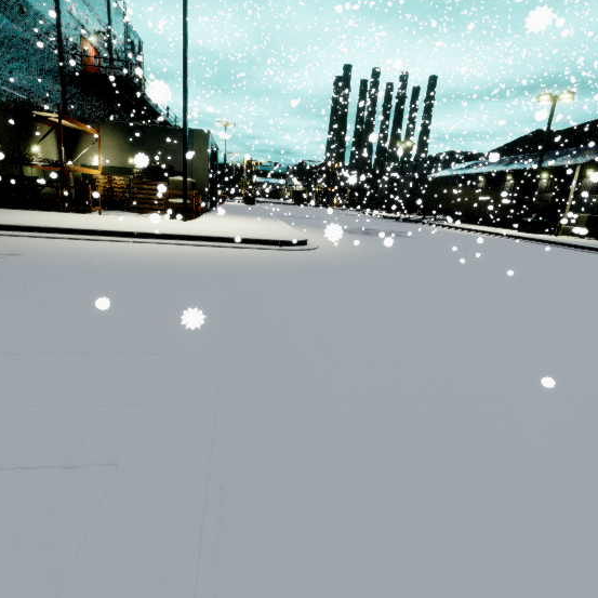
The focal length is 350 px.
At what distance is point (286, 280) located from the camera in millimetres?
6692

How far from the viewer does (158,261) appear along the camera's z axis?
7480mm

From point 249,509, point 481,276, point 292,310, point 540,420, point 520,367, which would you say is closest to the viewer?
point 249,509

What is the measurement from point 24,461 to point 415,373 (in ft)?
10.00

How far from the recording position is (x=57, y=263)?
6577 millimetres

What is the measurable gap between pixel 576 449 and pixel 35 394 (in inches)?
153

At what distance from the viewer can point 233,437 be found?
2.32m

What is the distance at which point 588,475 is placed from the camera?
7.49 feet

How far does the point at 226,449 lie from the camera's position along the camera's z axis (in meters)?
2.22

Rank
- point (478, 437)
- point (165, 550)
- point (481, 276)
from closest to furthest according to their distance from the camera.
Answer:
point (165, 550)
point (478, 437)
point (481, 276)

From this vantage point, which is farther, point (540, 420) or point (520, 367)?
point (520, 367)

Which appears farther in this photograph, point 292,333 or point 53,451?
point 292,333

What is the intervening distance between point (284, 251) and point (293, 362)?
282 inches

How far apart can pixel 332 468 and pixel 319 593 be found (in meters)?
0.69

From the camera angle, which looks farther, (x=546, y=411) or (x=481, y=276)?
(x=481, y=276)

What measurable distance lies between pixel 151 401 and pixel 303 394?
3.83 ft

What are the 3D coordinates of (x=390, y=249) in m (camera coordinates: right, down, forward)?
(3.37, -1.86, 12.76)

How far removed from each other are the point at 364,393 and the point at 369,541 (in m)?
1.33

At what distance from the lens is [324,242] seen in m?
13.1

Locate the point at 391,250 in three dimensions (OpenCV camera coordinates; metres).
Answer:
(3.33, -1.78, 12.48)

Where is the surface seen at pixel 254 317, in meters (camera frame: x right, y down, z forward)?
(-0.59, 0.23, 4.54)

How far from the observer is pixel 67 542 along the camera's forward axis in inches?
61.1

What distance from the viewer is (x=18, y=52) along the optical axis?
48.8ft
